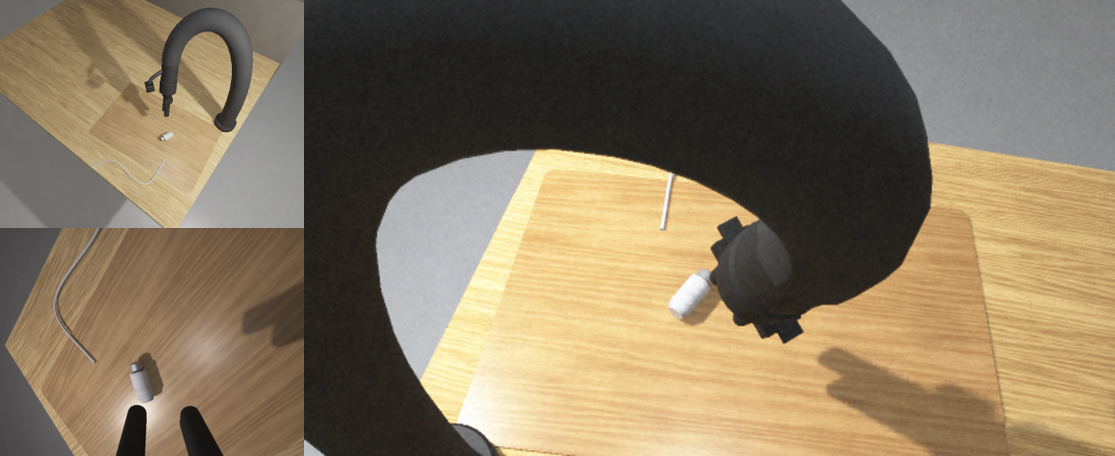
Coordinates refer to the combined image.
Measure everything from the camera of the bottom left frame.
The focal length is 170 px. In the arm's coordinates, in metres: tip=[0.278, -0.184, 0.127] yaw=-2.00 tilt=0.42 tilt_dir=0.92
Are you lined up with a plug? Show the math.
Plug: at (141, 382)
Spot straight below the gripper: (189, 385)
Offset right in the image ≈ -0.057 m
Offset up in the image ≈ 0.002 m
Image right, in the arm's axes = (cos(yaw), sin(yaw)) = (cos(-2.00), sin(-2.00)) = (-0.416, -0.909)
Image up, in the arm's axes = (-sin(yaw), cos(yaw)) = (0.909, -0.416)
Move = offset right × image right + offset up × image up = -0.057 × (-0.416, -0.909) + 0.002 × (0.909, -0.416) = (0.026, 0.051) m
New position = tip + move = (0.278, -0.184) + (0.026, 0.051) = (0.304, -0.133) m
Distance to move = √(0.026² + 0.051²) = 0.057 m
Lined up (within 0.02 m)? 0.057 ≥ 0.02, so no
